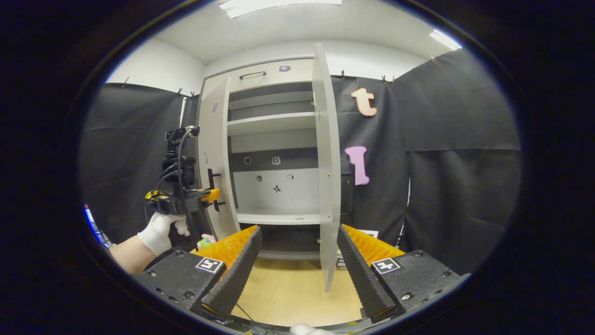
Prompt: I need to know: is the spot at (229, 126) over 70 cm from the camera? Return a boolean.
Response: false

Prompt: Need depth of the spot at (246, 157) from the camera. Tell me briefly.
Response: Seen from the camera, the spot at (246, 157) lies at a depth of 84.8 cm.

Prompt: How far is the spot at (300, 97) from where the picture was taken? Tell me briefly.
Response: The spot at (300, 97) is at a depth of 65.6 cm.

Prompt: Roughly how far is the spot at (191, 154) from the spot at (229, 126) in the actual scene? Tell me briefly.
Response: The distance separating the spot at (191, 154) and the spot at (229, 126) is roughly 78.8 cm.

